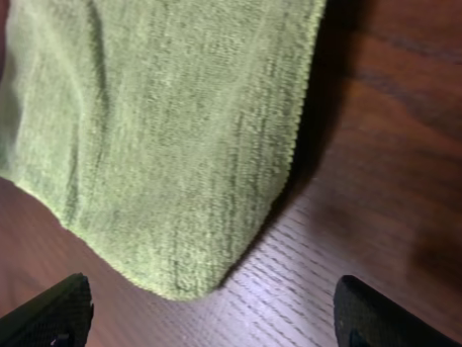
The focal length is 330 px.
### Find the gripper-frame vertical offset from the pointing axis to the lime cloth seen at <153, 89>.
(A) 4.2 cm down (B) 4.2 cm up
(B)

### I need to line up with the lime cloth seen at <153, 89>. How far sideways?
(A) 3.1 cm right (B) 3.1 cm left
(B)

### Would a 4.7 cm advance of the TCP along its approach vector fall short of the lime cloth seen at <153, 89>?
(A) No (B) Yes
(B)

